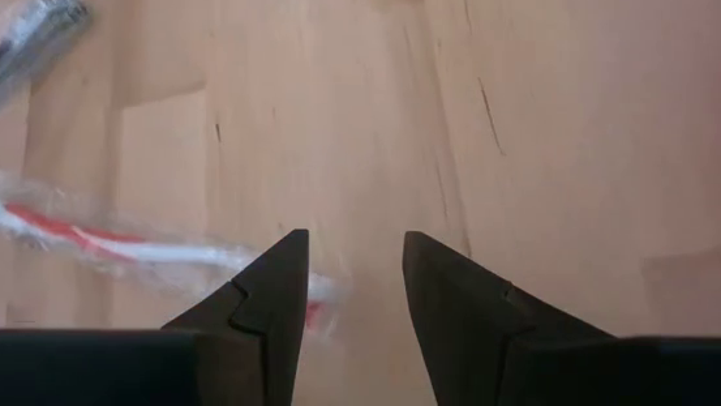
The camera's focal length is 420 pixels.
Question: If the frame stays fixed, which way must the picture move to put the wrapped red-and-white toothbrush at (106, 243) in the centre, right or left?
Answer: right

Question: If someone looks at a mirrored copy of this photo, which side, right or left, should they search for the wrapped red-and-white toothbrush at (106, 243)?
Answer: right

